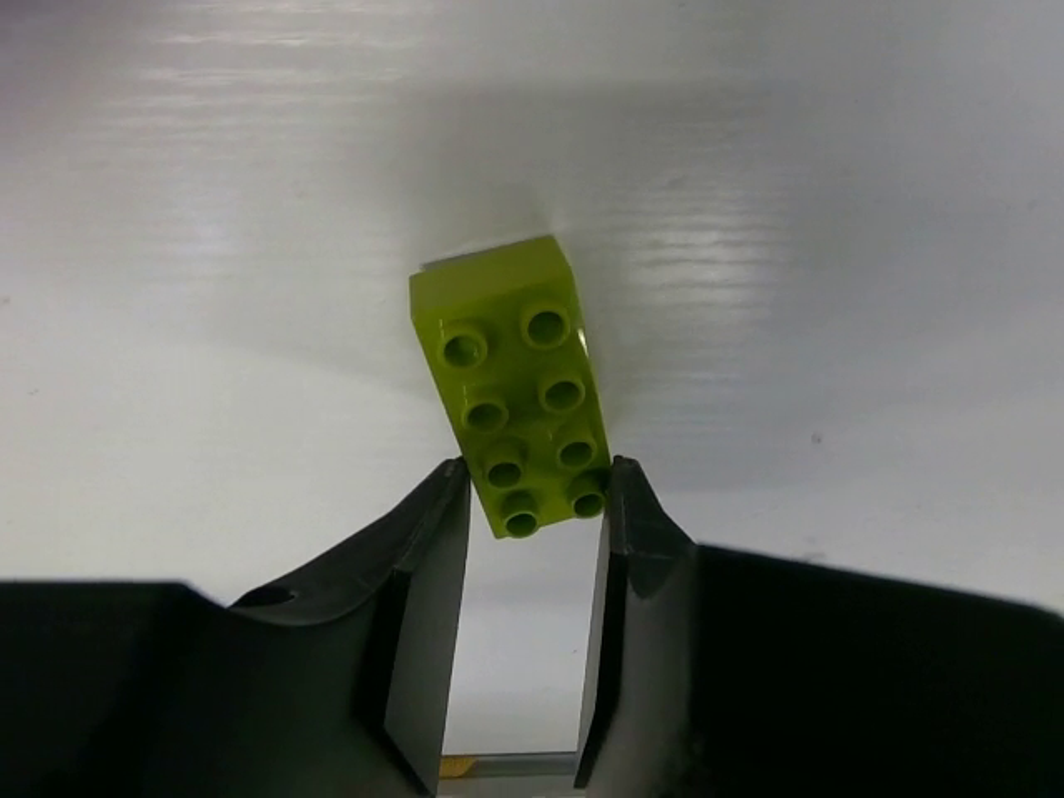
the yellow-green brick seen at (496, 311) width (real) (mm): 31
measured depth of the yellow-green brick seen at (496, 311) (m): 0.125
